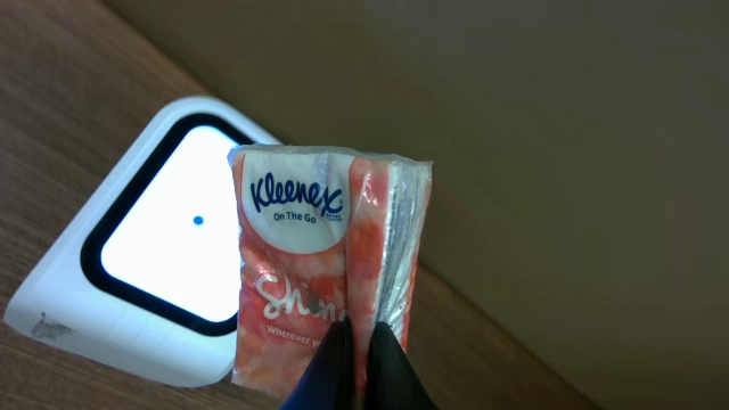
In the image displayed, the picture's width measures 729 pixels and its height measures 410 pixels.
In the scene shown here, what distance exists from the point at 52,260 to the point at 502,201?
25.8cm

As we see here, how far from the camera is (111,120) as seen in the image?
0.221m

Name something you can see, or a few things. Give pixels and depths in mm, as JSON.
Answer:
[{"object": "white box-shaped barcode scanner", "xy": [136, 256], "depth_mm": 150}, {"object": "pink-and-orange plastic kleenex tissue pack", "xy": [325, 262], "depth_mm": 93}]

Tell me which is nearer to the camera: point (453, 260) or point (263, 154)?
point (263, 154)

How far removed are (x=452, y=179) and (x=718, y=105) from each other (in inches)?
5.63

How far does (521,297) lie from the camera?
14.56 inches

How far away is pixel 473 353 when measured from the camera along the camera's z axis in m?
0.391

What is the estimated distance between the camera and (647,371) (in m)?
0.405

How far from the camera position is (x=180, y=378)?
173 mm

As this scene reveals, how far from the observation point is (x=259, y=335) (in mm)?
106

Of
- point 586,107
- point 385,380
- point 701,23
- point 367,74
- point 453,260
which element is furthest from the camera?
point 453,260

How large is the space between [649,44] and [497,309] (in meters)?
0.304

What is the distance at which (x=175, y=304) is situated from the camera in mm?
158

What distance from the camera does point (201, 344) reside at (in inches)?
6.42

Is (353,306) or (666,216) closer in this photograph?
(353,306)

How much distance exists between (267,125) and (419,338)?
23.3cm

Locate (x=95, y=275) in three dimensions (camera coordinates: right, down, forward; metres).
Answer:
(-0.103, 0.028, 0.142)

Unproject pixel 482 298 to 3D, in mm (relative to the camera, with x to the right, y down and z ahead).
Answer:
(130, 102, 395)
